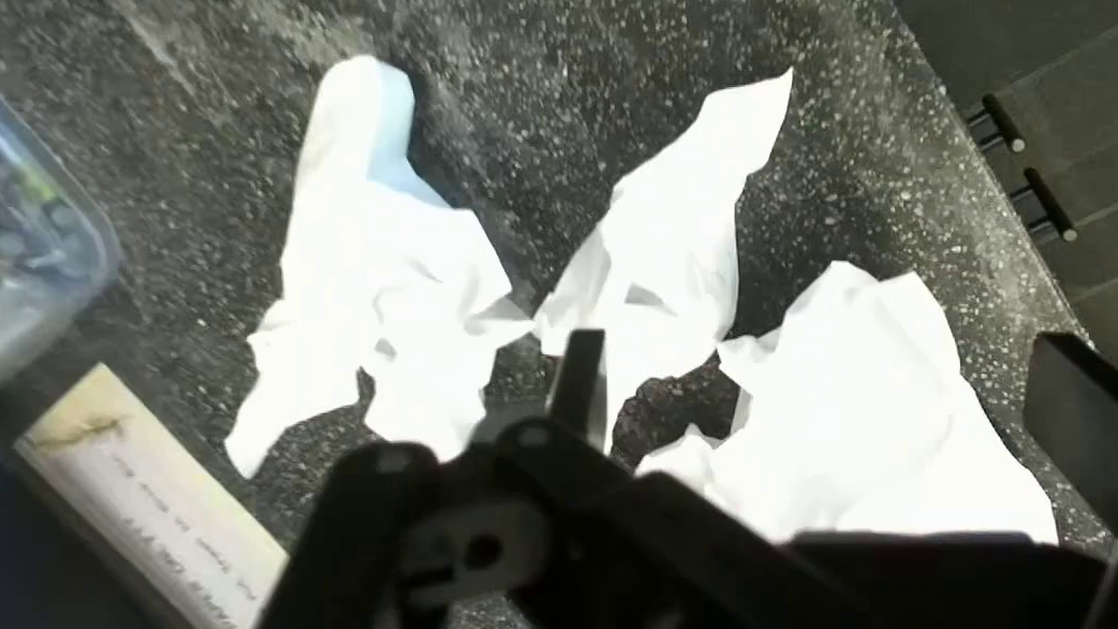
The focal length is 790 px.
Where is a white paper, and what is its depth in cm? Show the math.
Location: (650, 276)
Edges: (610, 204), (737, 284)
Size in pixels = sqrt((737 - 610)**2 + (284 - 204)**2) = 150 px
Actual size ~ 6.3 cm
Distance = focal length * actual size / size in pixels = 790 * 6.3 / 150 = 33.2 cm
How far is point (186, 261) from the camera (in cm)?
42.1
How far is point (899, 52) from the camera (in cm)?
29.9
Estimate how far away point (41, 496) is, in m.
0.509
